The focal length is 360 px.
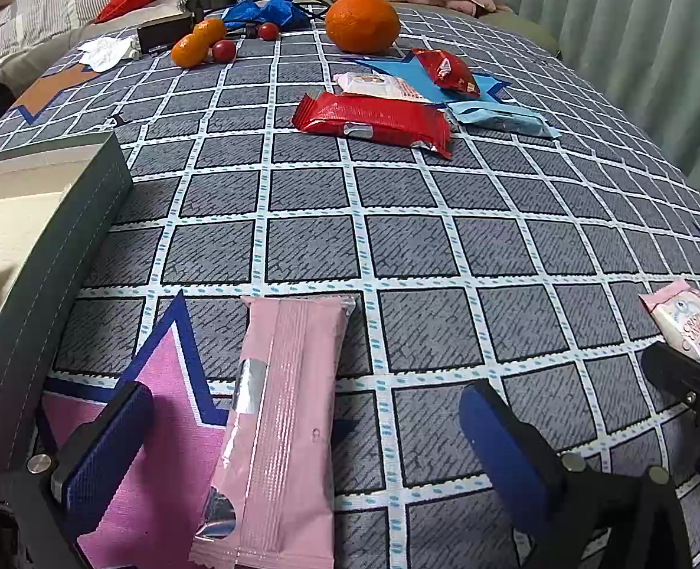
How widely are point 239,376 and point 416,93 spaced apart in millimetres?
196

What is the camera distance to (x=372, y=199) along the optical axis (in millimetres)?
166

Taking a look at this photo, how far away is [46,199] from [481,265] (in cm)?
23.4

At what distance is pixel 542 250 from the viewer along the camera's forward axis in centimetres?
16.0

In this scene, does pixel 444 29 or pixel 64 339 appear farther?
pixel 444 29

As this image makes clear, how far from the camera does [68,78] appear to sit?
0.272 metres

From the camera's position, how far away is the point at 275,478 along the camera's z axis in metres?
0.087

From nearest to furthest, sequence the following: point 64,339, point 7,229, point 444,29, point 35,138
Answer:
point 64,339 → point 7,229 → point 35,138 → point 444,29

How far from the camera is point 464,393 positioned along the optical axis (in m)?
0.104

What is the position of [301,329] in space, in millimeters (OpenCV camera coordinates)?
(-16, 15, 116)

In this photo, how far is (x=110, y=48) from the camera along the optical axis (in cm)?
28.9

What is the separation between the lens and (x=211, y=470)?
3.62 inches

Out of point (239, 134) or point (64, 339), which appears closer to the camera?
point (64, 339)

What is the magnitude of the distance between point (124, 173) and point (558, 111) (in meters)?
0.358

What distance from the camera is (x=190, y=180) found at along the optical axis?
0.546 feet

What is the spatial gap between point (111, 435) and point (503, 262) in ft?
0.520

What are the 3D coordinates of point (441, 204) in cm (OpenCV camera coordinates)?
(4.5, -3.8, 17.0)

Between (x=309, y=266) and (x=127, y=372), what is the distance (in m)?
0.079

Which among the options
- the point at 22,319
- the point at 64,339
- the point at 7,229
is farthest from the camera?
the point at 7,229

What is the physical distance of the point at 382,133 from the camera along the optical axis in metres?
0.192

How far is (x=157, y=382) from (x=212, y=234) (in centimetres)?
6.7

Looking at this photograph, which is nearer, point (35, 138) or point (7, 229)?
point (7, 229)

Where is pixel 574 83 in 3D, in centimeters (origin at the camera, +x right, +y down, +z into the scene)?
(31.1, -26.3, 36.3)
